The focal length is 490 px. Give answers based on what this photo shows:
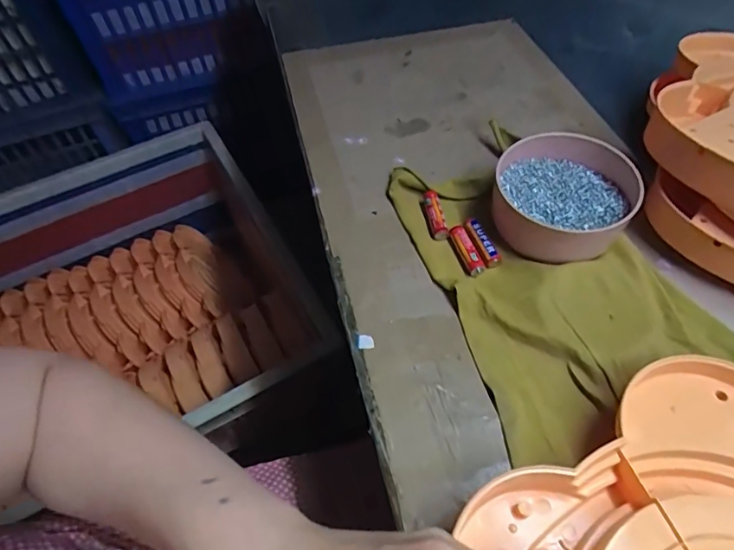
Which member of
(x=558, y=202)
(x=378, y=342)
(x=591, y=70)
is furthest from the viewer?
(x=591, y=70)

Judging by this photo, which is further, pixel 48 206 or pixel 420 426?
pixel 48 206

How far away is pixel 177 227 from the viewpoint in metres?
1.114

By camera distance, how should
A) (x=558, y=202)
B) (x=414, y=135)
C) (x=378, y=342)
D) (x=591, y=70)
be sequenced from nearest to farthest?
(x=378, y=342)
(x=558, y=202)
(x=414, y=135)
(x=591, y=70)

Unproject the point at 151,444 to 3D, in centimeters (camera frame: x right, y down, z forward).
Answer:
(-11.6, 9.1, 26.5)

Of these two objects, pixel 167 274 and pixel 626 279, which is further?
pixel 167 274

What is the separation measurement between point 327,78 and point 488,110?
0.199 metres

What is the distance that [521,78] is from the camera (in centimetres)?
55.7

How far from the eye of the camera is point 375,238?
0.431 m

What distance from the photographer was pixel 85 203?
1001 mm

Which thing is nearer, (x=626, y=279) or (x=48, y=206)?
(x=626, y=279)

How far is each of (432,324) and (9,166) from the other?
3.811 feet

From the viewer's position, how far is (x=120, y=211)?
104.2 centimetres

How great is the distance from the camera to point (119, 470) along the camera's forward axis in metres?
0.250

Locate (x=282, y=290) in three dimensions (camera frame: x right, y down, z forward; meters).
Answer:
(-0.169, 0.032, 0.982)

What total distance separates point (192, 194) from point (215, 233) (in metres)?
0.141

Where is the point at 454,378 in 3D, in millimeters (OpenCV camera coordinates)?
(64, 75, 355)

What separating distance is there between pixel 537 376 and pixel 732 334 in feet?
0.508

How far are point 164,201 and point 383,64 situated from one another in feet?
2.174

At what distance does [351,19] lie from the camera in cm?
70.4

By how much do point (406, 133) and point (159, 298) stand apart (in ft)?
2.232

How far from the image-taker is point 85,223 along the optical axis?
103.0cm

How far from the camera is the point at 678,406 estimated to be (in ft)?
1.013
